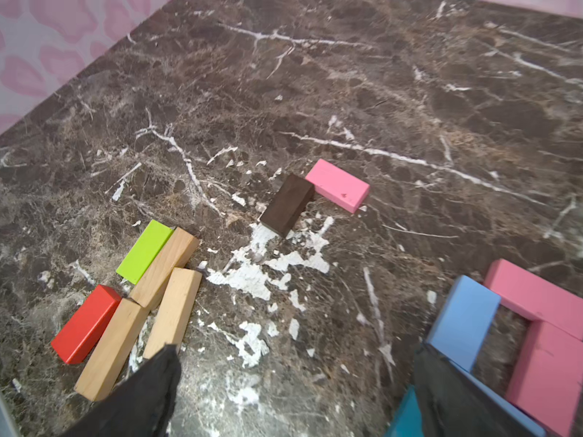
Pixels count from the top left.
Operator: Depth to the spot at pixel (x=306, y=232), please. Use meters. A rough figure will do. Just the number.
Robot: 0.25
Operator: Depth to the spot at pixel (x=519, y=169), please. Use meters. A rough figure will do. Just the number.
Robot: 0.24
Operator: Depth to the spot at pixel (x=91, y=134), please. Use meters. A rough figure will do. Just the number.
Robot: 0.37
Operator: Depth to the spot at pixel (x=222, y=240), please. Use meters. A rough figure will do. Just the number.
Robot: 0.26
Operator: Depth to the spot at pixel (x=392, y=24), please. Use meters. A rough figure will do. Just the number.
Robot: 0.36
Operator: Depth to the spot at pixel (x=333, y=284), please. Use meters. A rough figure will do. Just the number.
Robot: 0.22
